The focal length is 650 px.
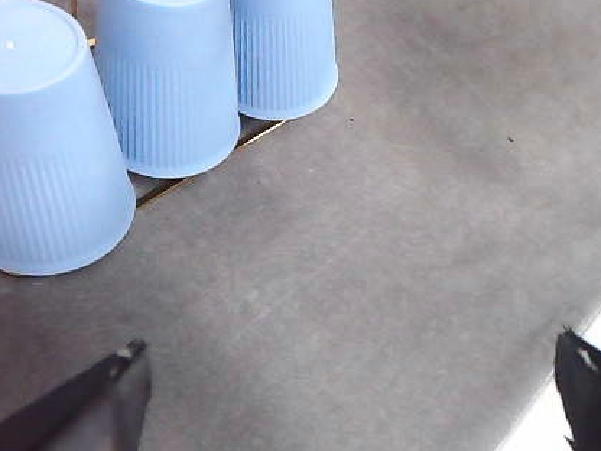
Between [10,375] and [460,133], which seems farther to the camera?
[460,133]

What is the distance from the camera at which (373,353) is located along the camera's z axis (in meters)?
0.39

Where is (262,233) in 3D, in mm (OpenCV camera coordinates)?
(-24, 5, 415)

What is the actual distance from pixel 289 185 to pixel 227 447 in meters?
0.17

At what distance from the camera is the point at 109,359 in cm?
11.6

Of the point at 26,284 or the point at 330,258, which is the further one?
the point at 330,258

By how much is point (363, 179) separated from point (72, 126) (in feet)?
0.73

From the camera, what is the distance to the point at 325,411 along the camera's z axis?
1.193ft

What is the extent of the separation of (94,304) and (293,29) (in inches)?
7.34

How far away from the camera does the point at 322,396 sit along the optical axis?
368 mm

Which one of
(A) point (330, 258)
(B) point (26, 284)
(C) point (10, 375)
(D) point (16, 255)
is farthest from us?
(A) point (330, 258)

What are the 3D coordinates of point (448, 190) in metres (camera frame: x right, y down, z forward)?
(0.106, -0.025, 0.464)

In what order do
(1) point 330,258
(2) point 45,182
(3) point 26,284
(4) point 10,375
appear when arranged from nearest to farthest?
1. (2) point 45,182
2. (4) point 10,375
3. (3) point 26,284
4. (1) point 330,258

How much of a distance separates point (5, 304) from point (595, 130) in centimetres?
45.0

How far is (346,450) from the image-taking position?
0.35m

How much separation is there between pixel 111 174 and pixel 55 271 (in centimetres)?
5.6

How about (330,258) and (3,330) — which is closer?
(3,330)

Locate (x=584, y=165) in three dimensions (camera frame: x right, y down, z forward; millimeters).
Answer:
(225, -47, 503)

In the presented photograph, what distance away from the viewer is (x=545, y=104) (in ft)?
1.75

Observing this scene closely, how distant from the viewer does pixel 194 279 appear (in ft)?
1.28

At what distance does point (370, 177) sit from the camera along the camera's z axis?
0.46m

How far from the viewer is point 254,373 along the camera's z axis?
0.37m

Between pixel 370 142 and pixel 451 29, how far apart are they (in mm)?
162
